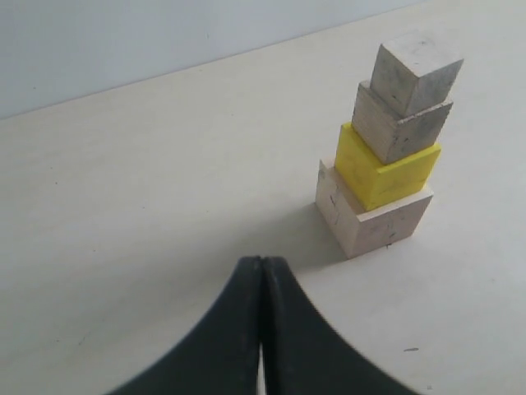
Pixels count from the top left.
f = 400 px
<question>With pixel x increasing to the right, is the large cube seen at [393, 136]'s x-coordinate minus the image centre's x positive or negative?</question>
<answer>positive</answer>
<question>A hand reaching in from which edge of the photo is more likely to knock the small cube seen at [415, 72], left or right?</question>
<answer>right</answer>
